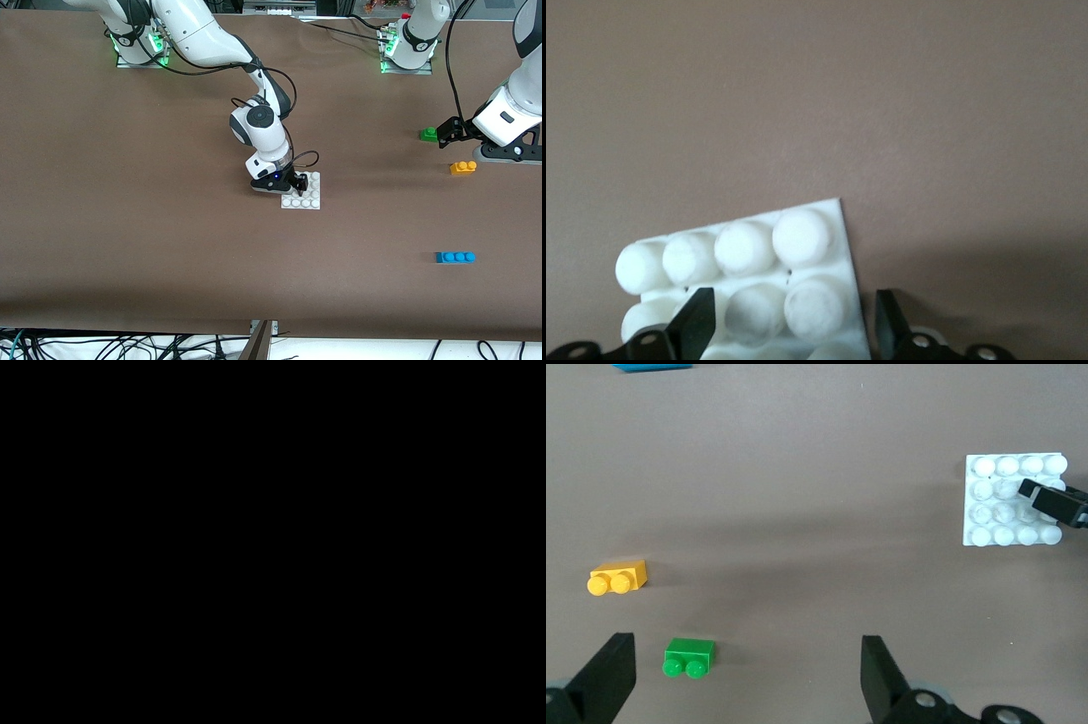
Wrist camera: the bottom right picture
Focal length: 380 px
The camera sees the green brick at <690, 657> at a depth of 0.526 meters.
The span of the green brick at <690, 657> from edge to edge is 0.068 meters.
